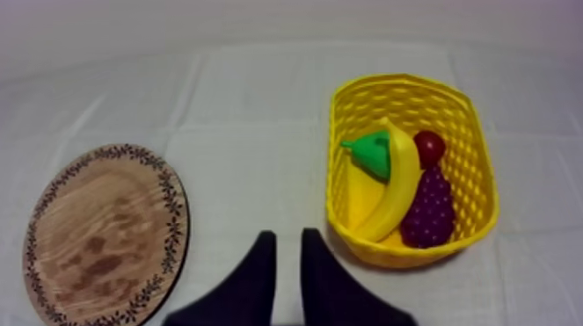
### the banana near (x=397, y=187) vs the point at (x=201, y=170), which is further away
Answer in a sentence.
I'd go with the point at (x=201, y=170).

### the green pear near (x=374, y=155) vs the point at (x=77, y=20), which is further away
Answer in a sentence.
I'd go with the point at (x=77, y=20).

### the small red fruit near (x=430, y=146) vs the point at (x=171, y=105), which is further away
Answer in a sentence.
I'd go with the point at (x=171, y=105).

